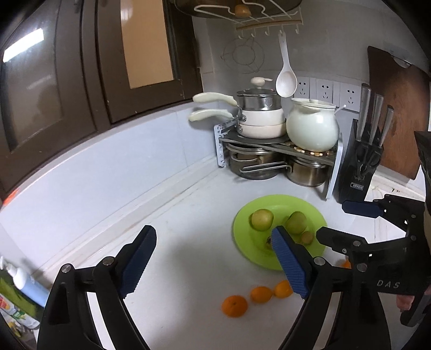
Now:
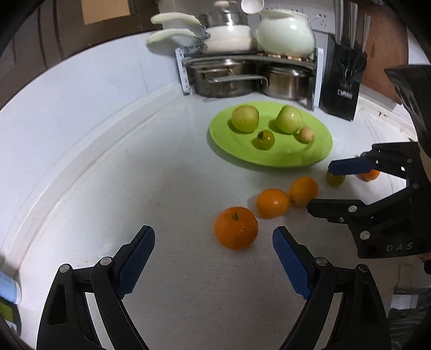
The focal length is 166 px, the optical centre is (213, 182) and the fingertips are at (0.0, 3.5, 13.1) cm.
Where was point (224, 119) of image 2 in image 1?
[247, 213]
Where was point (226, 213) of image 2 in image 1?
[230, 300]
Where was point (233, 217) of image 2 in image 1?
[233, 303]
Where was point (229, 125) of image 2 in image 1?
[250, 220]
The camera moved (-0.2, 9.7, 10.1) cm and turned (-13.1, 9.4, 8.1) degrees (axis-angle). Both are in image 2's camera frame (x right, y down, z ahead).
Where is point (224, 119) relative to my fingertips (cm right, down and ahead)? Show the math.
In image 1: (247, 213)
Lens distortion: too large to triangulate
Depth ≈ 29.9 cm
Right of the camera ≈ 2.1 cm
Down from the camera ≈ -12.1 cm
From the fingertips = (right, down, depth) − fingertips = (2.1, -12.1, 29.9) − (0.0, 3.5, 13.1) = (2.1, -15.6, 16.8) cm
Between the fingers? no
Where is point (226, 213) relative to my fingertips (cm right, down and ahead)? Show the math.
In image 1: (230, 300)
Lens distortion: too large to triangulate
Depth ≈ 14.4 cm
Right of the camera = (x − centre x) × depth / focal length = (226 − 213) × 14.4 / 166 = 1.1 cm
Down from the camera = (y − centre y) × depth / focal length = (213 − 182) × 14.4 / 166 = 2.7 cm
From the fingertips = (right, down, depth) − fingertips = (1.1, 2.7, 14.4) − (0.0, 3.5, 13.1) = (1.1, -0.8, 1.3) cm
Between the fingers? maybe
